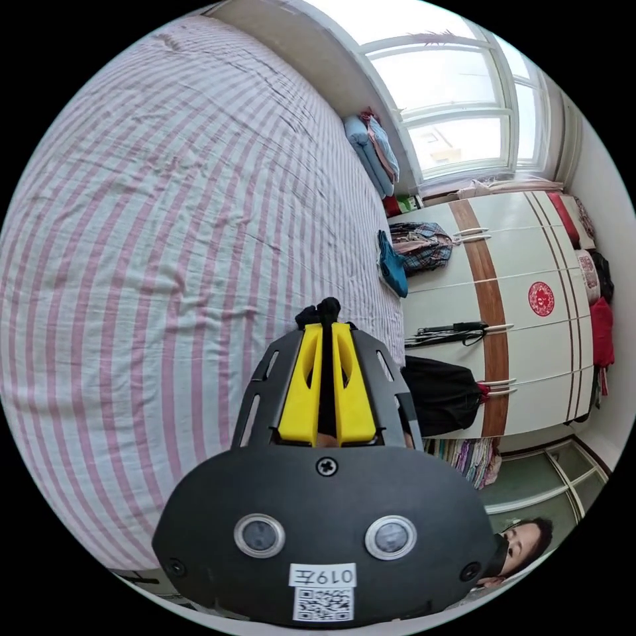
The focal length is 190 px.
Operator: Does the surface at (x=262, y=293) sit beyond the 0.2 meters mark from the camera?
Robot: yep
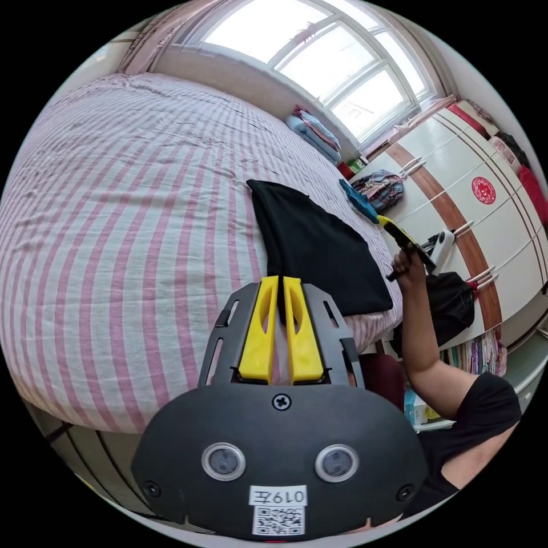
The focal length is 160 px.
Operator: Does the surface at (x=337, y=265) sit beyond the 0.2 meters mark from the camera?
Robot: yep
